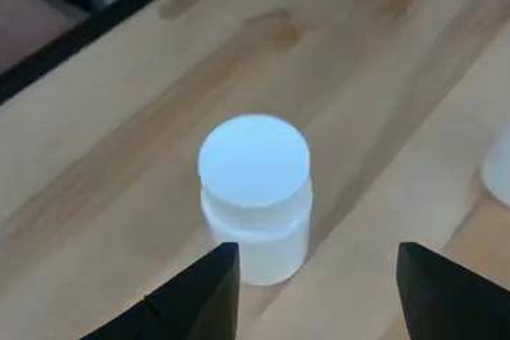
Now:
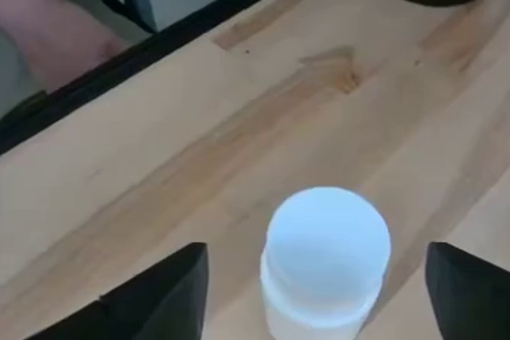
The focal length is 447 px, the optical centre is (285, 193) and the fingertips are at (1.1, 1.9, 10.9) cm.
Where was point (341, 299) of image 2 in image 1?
[275, 210]
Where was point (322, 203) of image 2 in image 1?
[248, 130]
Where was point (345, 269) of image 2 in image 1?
[274, 184]
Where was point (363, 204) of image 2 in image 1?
[286, 128]
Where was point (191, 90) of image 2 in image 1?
[139, 58]
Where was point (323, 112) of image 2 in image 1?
[266, 67]
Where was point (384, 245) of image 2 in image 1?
[306, 161]
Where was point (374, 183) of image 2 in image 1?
[316, 128]
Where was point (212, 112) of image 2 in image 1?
[160, 76]
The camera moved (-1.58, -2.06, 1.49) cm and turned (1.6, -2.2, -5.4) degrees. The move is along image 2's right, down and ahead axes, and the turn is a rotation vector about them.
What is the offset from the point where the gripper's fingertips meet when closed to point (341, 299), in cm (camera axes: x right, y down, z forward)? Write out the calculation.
Match in image 1: (275, 210)
Lens distortion: small
Corrected for the turn = (275, 210) rotated by (-1.6, 2.2, 5.4) degrees = (290, 222)
Parallax in y = 222 - 299 = -77 px
Pixels from centre = 222 - 193 = 29 px
Depth = (focal length · move down - pixels from centre · move ahead) / parallax = (447 · (-2.06) - 29 · 1.49) / (-77) = (-920.82 - 43.21) / (-77) = -964.03 / (-77) = 12.5 cm
Right of the camera = (x - centre x) · depth / focal length = (341 - 285) · 12.5 / 447 = 1.6 cm
Down from the camera = (y - centre y) · depth / focal length = (299 - 193) · 12.5 / 447 = 3.0 cm
Offset = (right, down, depth) - fingertips = (1.6, 3.0, 12.5) - (1.1, 1.9, 10.9) = (0.5, 1.1, 1.6) cm
Between the fingers? maybe
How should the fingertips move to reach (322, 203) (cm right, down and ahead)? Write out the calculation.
Match in image 1: (248, 130)
Lens distortion: small
Corrected for the turn = (248, 130) rotated by (-1.6, 2.2, 5.4) degrees = (271, 140)
Parallax in y = 140 - 203 = -63 px
Pixels from centre = 140 - 193 = -53 px
Depth = (focal length · move down - pixels from centre · move ahead) / parallax = (447 · (-2.06) - (-53) · 1.49) / (-63) = (-920.82 - (-78.97)) / (-63) = -841.85 / (-63) = 13.4 cm
Right of the camera = (x - centre x) · depth / focal length = (322 - 285) · 13.4 / 447 = 1.1 cm
Down from the camera = (y - centre y) · depth / focal length = (203 - 193) · 13.4 / 447 = 0.3 cm
Offset = (right, down, depth) - fingertips = (1.1, 0.3, 13.4) - (1.1, 1.9, 10.9) = (0.0, -1.6, 2.5) cm
Between the fingers? no
